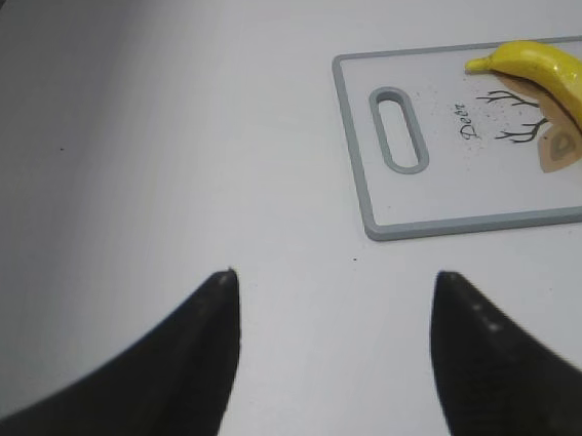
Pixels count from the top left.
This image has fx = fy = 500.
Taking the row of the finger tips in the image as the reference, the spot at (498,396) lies below it.
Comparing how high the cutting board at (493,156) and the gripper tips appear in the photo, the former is higher.
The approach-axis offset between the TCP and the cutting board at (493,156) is 31.9 cm.
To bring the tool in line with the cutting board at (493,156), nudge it right.
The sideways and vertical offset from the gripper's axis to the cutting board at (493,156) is 14.2 cm right and 6.7 cm down.
